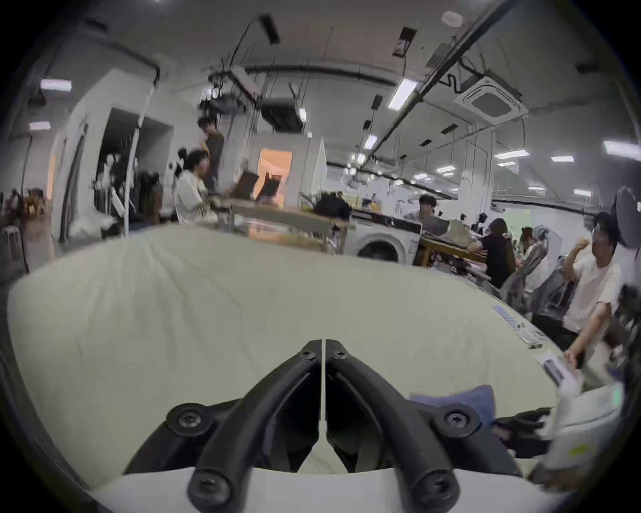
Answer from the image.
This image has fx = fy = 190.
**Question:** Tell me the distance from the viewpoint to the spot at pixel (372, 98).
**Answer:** 480.2cm

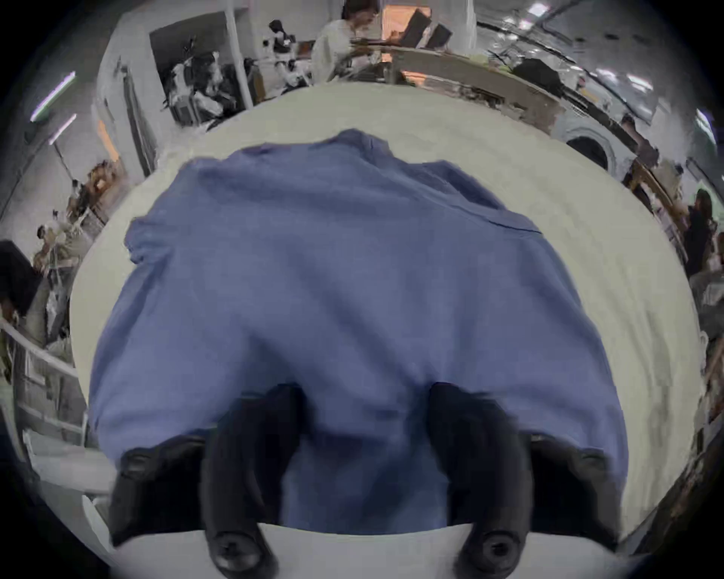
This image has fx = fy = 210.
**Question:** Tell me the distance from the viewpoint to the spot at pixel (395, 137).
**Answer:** 22.4cm

